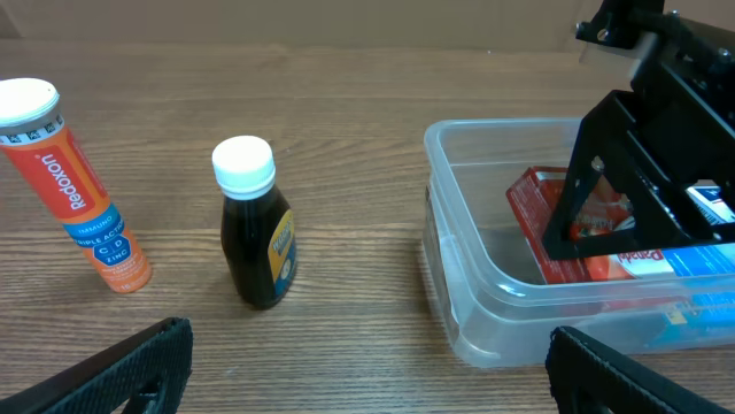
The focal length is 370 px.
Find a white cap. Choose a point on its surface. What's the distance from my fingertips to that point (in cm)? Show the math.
Where the fingertips would meet: at (364, 340), depth: about 9.5 cm
White cap: at (241, 154), depth: about 18.5 cm
Forward = object depth - fingertip depth = 18.5 - 9.5 = 9.0 cm
Right of the fingertips: about -6.2 cm
Down from the fingertips: about -6.0 cm
Straight-line distance = sqrt(forward^2 + right^2 + down^2) = sqrt(9.0^2 + (-6.2)^2 + (-6.0)^2) = 12.5 cm
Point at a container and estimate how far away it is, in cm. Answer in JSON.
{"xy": [498, 306], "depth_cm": 16.5}
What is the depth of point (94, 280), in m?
0.257
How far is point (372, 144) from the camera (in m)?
0.389
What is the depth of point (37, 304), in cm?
24.2
